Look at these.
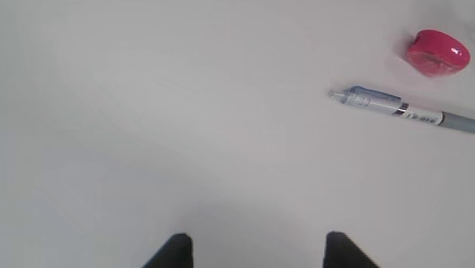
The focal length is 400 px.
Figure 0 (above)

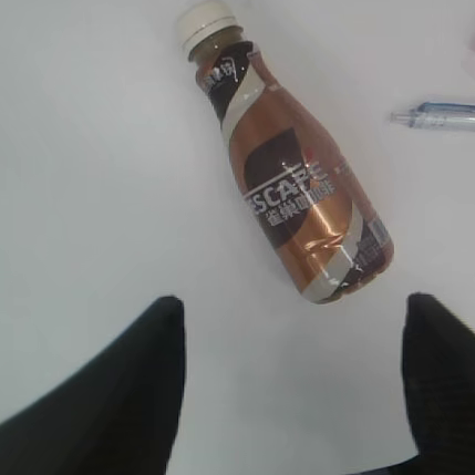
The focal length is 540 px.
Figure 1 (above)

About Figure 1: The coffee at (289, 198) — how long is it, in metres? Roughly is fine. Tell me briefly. Roughly 0.16 metres.
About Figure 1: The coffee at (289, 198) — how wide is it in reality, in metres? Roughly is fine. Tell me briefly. My estimate is 0.05 metres.
